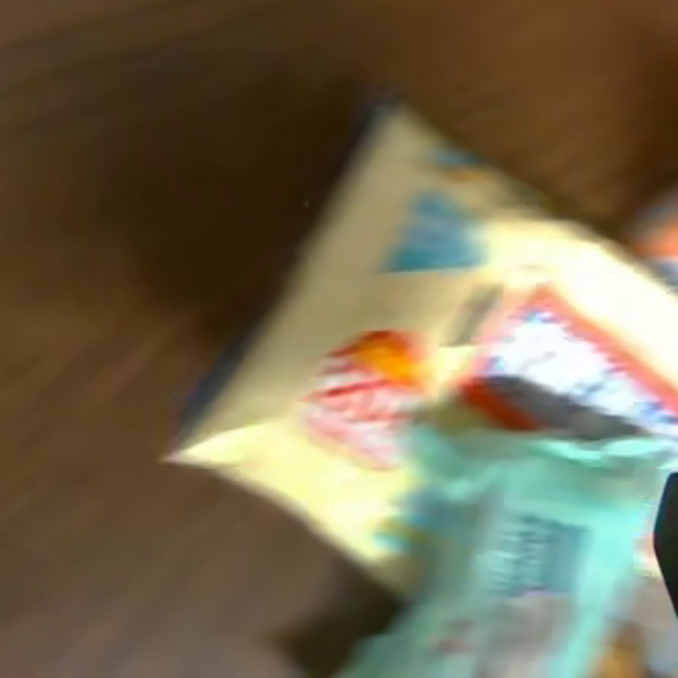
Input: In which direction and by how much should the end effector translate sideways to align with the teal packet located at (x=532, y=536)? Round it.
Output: Right: 7 cm
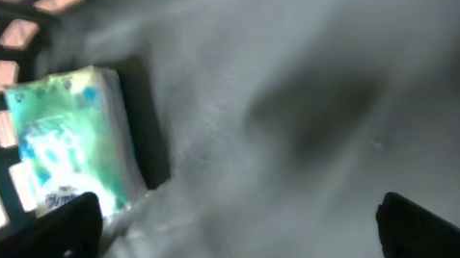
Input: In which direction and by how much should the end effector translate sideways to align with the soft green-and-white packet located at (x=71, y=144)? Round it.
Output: Left: 8 cm
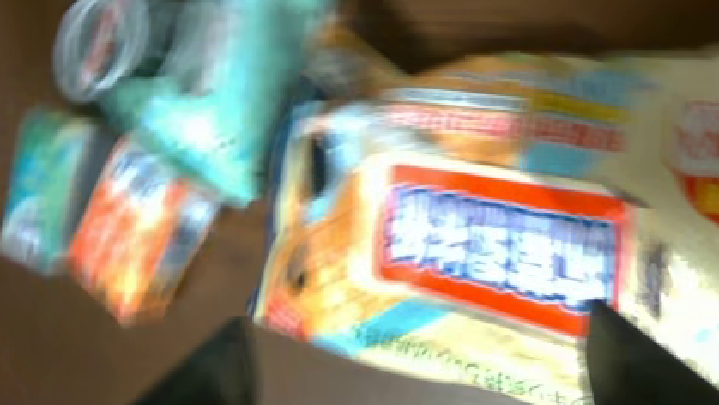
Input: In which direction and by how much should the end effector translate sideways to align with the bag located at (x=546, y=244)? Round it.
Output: Right: 4 cm
